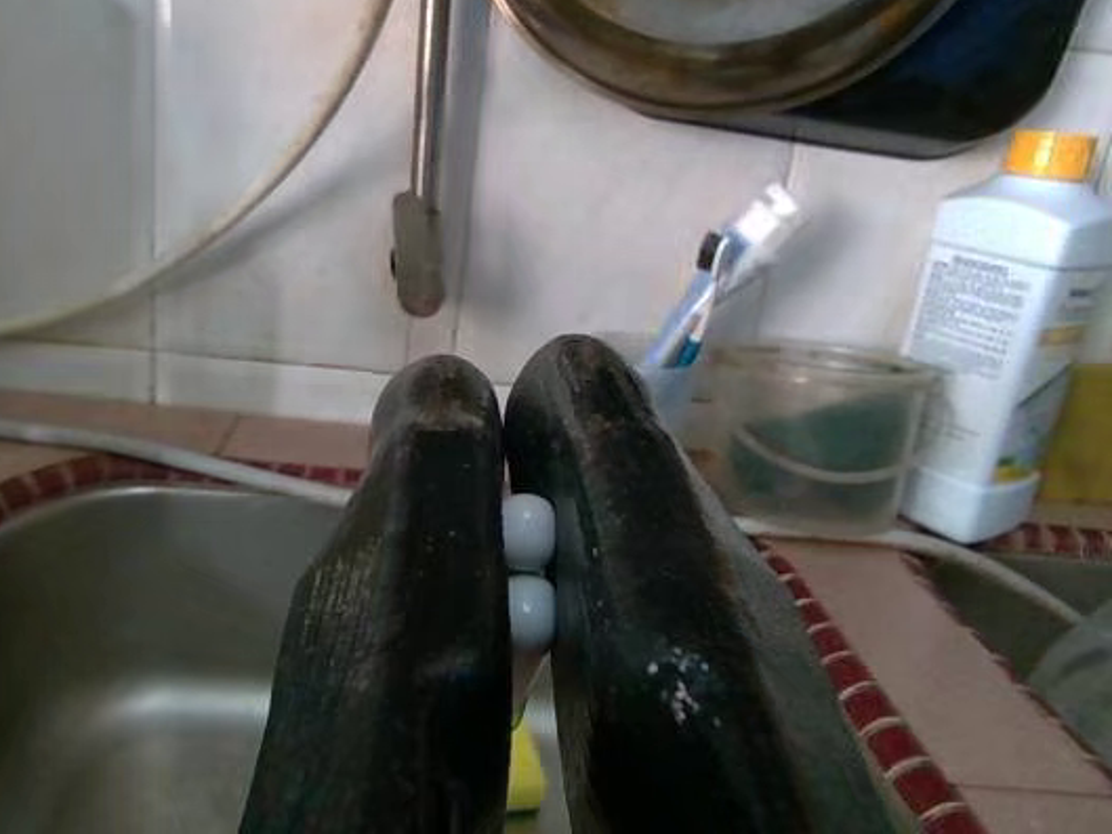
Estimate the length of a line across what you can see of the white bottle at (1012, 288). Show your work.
Real size ≈ 22.7 cm
Edges: (951, 537), (1051, 133)
Apparent size = √((1051 - 951)² + (537 - 133)²) = 416 px
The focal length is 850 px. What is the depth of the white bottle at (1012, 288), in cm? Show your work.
Distance from the camera = focal length · real size / apparent size = 850 · 22.7 / 416 = 46.4 cm
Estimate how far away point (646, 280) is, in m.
0.527
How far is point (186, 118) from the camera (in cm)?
49.6
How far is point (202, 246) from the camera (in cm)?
49.6
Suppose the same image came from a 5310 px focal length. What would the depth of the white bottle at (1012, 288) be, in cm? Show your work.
Distance from the camera = focal length · real size / apparent size = 5310 · 22.7 / 416 = 289.8 cm
